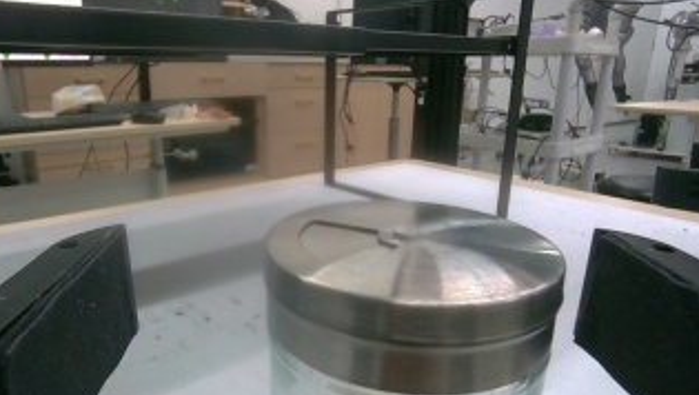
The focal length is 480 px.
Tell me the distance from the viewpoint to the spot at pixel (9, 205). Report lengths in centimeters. 141.7cm
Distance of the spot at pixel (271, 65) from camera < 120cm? nope
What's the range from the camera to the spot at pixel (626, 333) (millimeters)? 86mm
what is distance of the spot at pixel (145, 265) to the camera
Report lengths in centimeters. 30.8cm
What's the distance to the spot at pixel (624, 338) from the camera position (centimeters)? 8.6cm
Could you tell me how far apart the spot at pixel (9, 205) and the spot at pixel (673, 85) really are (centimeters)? 530.1cm
